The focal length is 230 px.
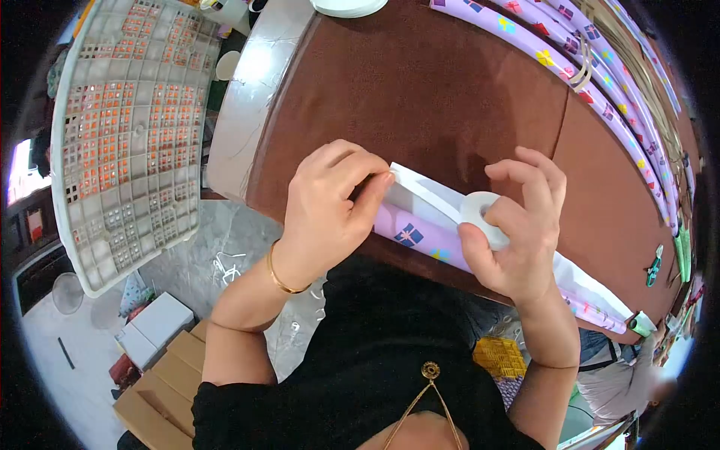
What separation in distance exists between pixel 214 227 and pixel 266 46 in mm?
1274

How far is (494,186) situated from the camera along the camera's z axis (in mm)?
205

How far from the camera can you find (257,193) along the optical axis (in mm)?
243

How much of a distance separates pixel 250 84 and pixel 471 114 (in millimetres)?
241

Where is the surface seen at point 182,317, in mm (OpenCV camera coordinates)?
(-1520, 798, 1405)

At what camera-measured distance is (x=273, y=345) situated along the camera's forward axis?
4.360 ft

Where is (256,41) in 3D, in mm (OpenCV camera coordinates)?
(-122, -216, 187)

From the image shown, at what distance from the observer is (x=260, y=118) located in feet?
0.705

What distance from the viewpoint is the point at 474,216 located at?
179mm

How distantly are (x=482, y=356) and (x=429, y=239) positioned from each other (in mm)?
1202

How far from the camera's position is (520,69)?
16.4cm

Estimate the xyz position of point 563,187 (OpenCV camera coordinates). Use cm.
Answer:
(16.3, -2.9, 12.7)

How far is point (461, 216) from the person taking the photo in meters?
0.183

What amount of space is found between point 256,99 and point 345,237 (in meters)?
0.185

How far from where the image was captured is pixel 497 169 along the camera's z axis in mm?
161

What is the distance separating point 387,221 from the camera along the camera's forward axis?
208 mm
